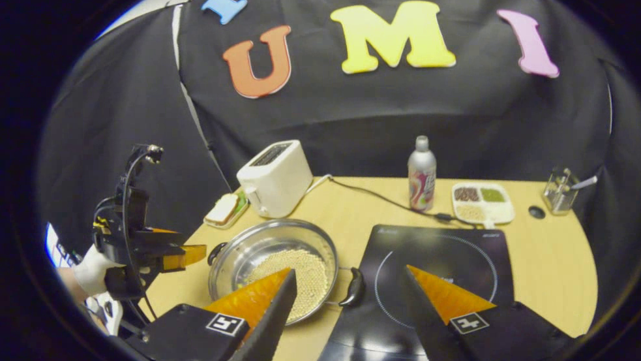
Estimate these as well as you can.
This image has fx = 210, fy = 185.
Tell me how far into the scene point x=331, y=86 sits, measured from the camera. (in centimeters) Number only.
62.6
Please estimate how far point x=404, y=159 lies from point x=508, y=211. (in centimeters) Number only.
39.5
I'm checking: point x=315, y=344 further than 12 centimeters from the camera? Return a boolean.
True
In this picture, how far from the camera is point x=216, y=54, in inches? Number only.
27.0
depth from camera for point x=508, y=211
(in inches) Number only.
13.2
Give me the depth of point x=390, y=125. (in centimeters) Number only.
62.1
